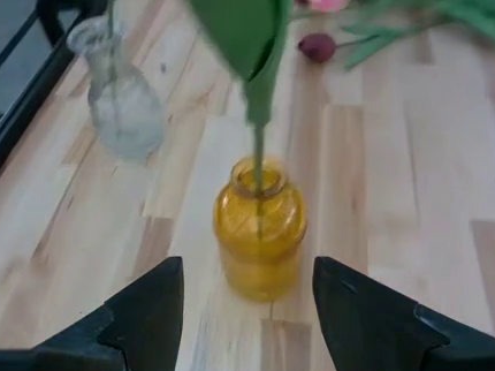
Edge to edge, how wide is the yellow vase @ column 260, row 222? Measure in centimeters. No need to be exact.
6 centimetres
distance from camera to the yellow vase @ column 260, row 222? Measure in centimeters. No need to be exact.
23 centimetres
